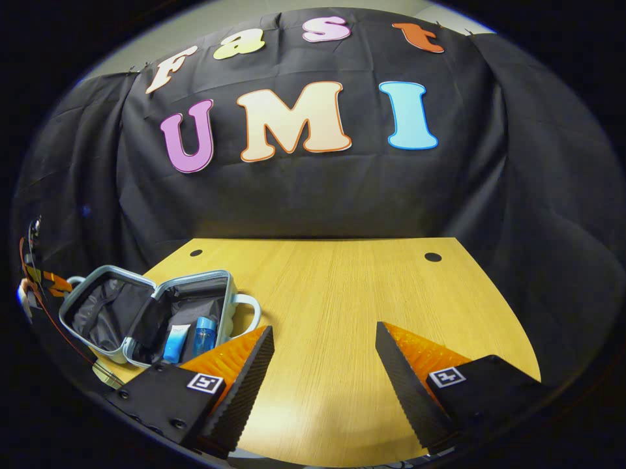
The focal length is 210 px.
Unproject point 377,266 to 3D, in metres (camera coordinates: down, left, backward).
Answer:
(0.101, -0.183, -0.561)

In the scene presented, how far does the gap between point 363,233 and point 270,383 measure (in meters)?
0.596

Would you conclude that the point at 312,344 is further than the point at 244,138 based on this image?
No

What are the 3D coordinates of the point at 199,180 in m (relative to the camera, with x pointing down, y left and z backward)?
(-0.236, 0.433, -0.685)

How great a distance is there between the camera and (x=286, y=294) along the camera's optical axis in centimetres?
48.4

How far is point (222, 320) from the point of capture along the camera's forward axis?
12.62 inches

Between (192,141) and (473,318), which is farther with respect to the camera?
(192,141)

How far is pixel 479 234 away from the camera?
25.32 inches

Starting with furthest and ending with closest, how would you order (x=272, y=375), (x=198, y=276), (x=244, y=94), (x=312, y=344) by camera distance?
(x=244, y=94) → (x=198, y=276) → (x=312, y=344) → (x=272, y=375)

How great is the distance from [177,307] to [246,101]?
29.76 inches

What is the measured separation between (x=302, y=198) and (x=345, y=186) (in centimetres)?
14.9

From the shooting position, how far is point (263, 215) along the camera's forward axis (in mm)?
732

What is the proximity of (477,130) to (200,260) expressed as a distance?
1.160m

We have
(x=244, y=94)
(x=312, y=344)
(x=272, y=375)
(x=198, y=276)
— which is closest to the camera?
(x=272, y=375)

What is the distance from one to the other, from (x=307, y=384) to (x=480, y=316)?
0.384m

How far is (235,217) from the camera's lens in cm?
74.8

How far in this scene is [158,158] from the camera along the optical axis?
63.8 centimetres

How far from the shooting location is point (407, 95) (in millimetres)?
503

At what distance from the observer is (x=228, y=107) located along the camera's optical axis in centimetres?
56.7

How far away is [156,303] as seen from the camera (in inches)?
14.51

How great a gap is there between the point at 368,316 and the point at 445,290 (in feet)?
0.704

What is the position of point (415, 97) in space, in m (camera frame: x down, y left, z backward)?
(-0.539, -0.341, -0.500)

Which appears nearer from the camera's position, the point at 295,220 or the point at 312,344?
the point at 312,344
